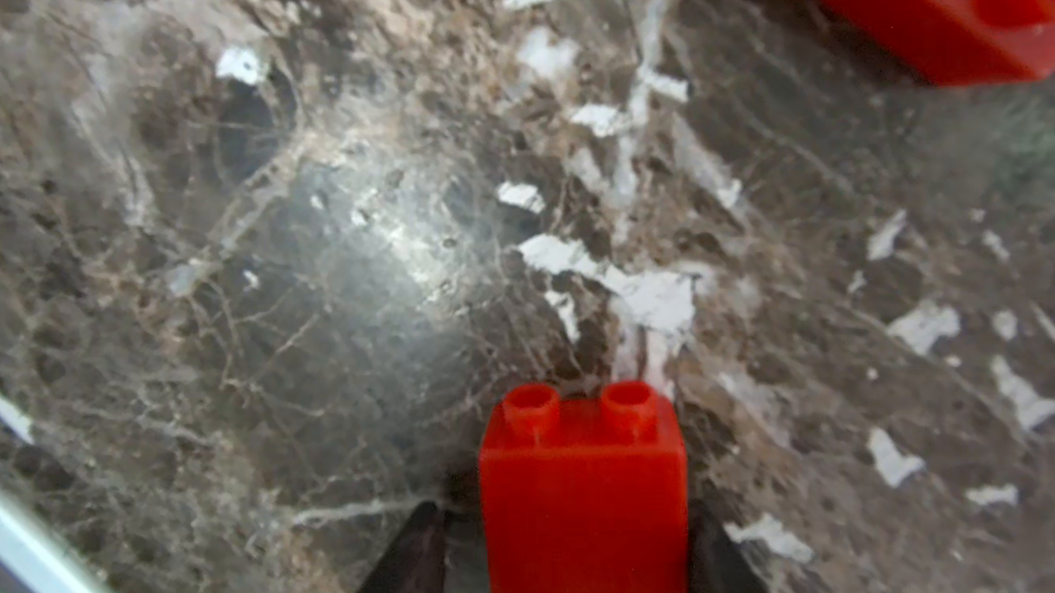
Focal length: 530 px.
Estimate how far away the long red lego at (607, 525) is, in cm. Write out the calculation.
Real size ≈ 3.2 cm
Endpoints: (484, 529), (687, 524)
Apparent size = √((687 − 484)² + (529 − 524)²) = 203 px
Depth = focal length × real size / apparent size = 530 × 3.2 / 203 = 8.4 cm
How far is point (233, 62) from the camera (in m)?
0.087
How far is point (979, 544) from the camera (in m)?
0.097
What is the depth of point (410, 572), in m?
0.077
